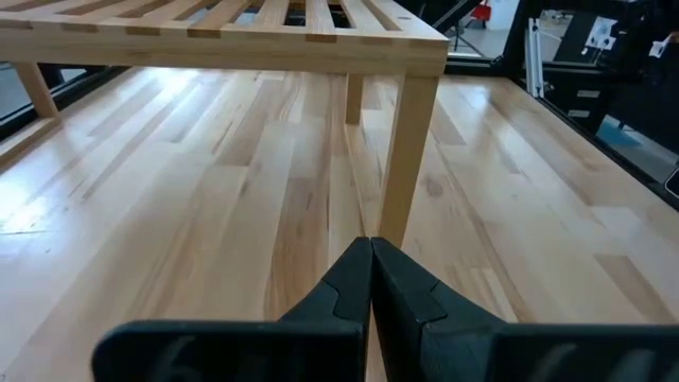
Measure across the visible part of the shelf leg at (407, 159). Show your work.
Physical size ≈ 2.0 cm
Endpoints: (388, 156), (420, 162)
Apparent size = sqrt((420 - 388)^2 + (162 - 156)^2) = 33 px
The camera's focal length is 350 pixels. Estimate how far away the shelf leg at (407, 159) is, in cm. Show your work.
Depth = focal length * physical size / apparent size = 350 * 2.0 / 33 = 21.2 cm
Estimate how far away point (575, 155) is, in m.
0.441
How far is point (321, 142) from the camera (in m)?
0.428
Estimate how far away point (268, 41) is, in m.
0.161
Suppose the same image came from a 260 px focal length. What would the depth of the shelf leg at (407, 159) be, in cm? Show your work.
Depth = focal length * physical size / apparent size = 260 * 2.0 / 33 = 15.8 cm
